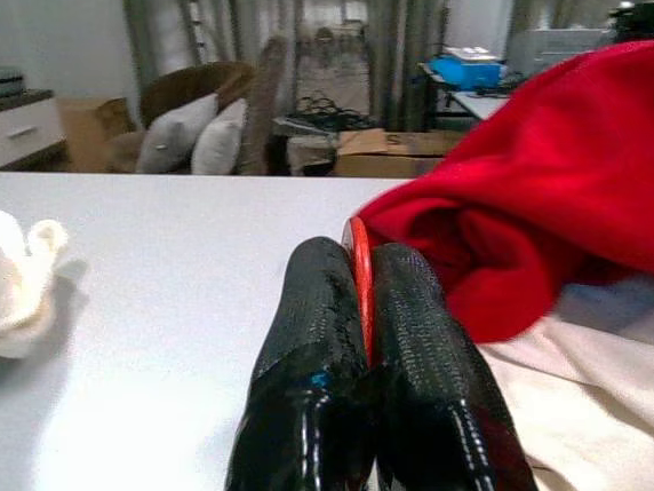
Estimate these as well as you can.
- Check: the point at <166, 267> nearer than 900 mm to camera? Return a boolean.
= True
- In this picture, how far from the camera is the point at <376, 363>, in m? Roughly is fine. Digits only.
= 0.07
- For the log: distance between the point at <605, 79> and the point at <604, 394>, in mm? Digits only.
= 114
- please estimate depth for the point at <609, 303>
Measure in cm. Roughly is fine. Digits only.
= 17
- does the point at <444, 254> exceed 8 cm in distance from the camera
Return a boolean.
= True
